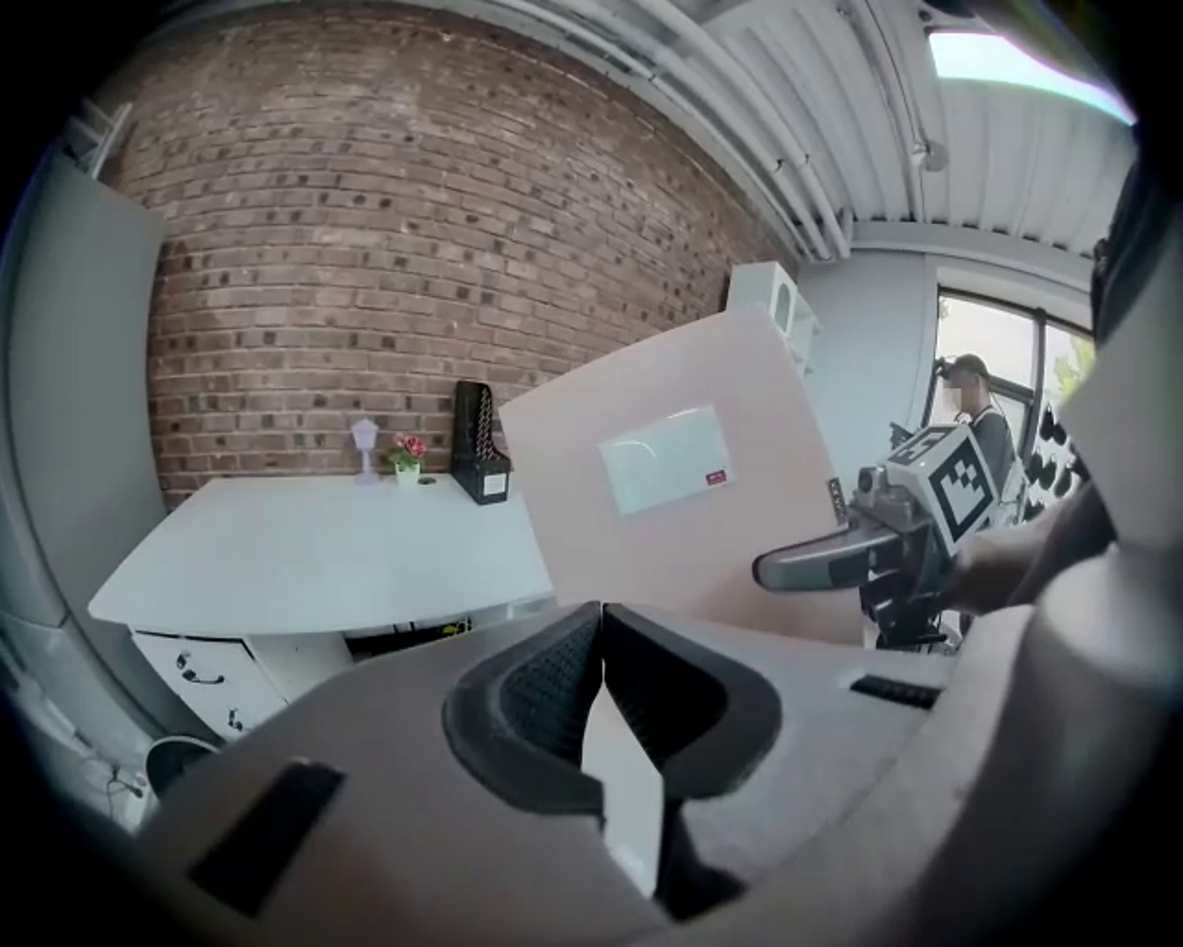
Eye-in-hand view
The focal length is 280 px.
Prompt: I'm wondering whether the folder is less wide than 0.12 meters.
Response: yes

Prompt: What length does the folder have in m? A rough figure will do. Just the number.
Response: 0.09

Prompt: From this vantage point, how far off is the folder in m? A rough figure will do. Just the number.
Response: 0.19

